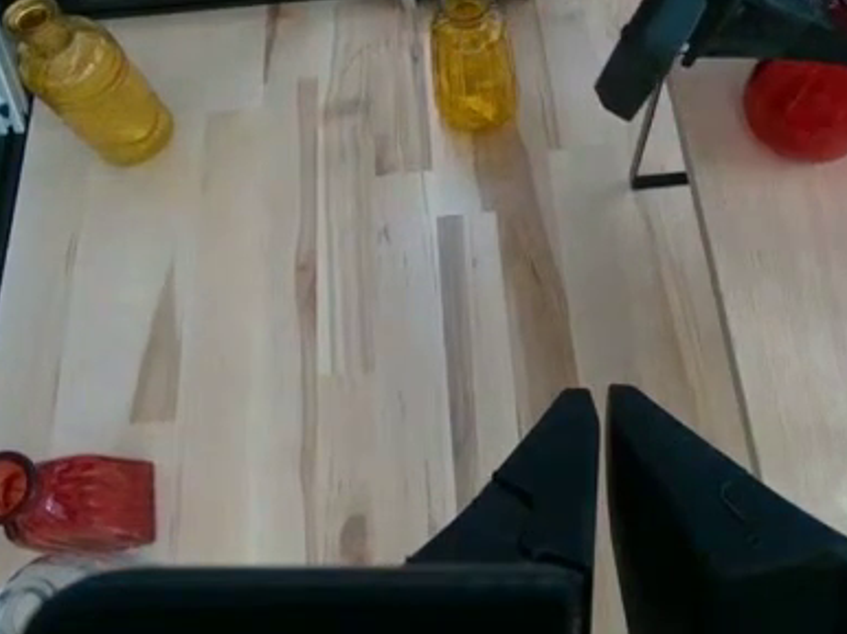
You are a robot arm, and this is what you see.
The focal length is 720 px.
Q: Does the yellow vase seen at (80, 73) measure more than 10 cm in width?
A. Yes B. No
A: B
Q: what sideways direction should the yellow vase move in to be centred in the image horizontally?
A. right B. left
A: A
